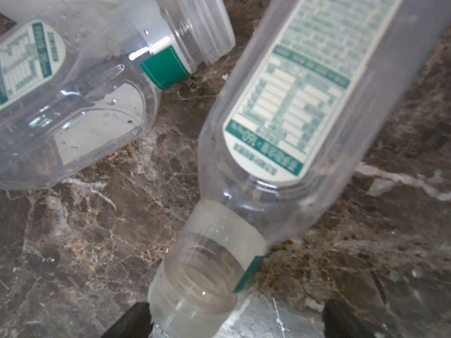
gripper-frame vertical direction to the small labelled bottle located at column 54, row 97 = up
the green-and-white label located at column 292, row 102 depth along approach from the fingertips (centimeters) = 1.2
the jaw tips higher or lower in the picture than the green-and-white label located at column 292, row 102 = lower
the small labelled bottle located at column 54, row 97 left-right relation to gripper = left
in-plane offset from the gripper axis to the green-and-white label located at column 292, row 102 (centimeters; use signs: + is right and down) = [1.9, -7.9]
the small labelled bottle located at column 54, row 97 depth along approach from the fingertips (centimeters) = 4.3
